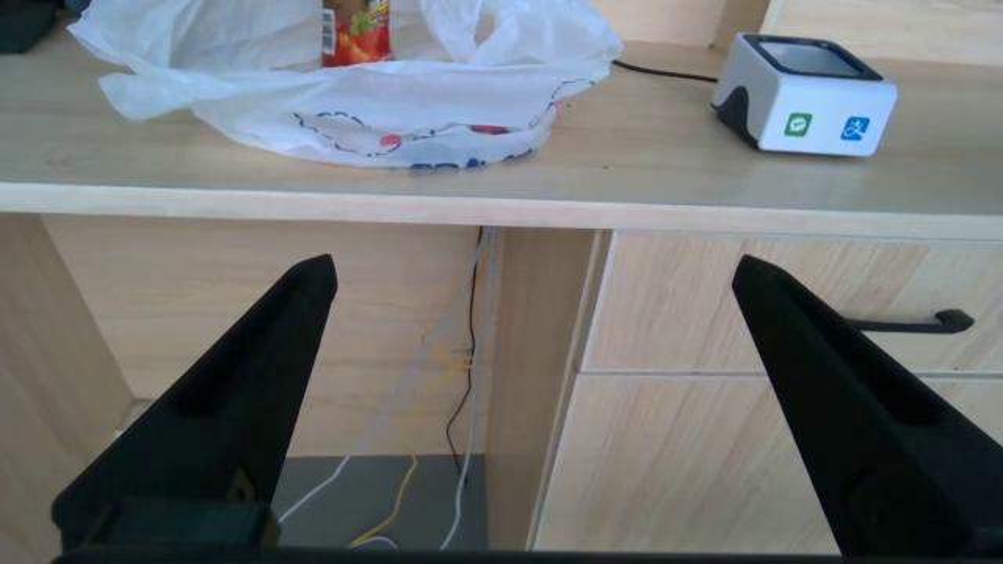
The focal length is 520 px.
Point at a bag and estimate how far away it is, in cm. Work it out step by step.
Position in the image: (392, 94)
Endpoints: (99, 83), (594, 83)
Apparent size = 594 − 99 = 495 px
Physical size ≈ 30.5 cm
Depth = focal length × physical size / apparent size = 520 × 30.5 / 495 = 32.0 cm
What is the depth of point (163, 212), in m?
0.307
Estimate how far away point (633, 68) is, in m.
0.518
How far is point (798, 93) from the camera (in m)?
0.375
